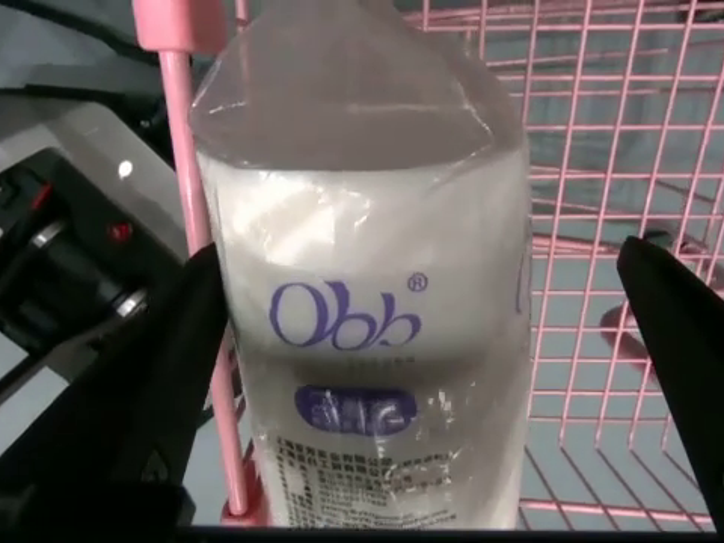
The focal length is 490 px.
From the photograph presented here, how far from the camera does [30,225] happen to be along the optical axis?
715 mm

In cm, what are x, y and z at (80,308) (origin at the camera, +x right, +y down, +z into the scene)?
(-42.1, 5.6, 76.6)

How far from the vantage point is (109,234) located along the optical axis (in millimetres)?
693

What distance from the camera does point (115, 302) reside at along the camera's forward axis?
761mm

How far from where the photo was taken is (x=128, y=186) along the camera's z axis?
647 millimetres

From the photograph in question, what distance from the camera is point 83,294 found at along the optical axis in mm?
758

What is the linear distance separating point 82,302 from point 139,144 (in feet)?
0.933

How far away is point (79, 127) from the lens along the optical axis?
2.035ft

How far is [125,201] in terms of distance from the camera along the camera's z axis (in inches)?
25.96

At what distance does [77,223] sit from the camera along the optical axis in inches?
27.73

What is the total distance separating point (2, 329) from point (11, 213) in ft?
0.543

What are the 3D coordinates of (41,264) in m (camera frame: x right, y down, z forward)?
(-0.463, -0.010, 0.740)

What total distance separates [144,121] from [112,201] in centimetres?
11.3

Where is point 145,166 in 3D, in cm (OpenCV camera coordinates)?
(-27.0, -13.1, 63.4)

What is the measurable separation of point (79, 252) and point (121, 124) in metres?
0.216

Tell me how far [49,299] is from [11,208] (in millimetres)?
137

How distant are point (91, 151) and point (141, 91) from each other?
190 mm

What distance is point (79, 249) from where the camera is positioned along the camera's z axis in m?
0.723
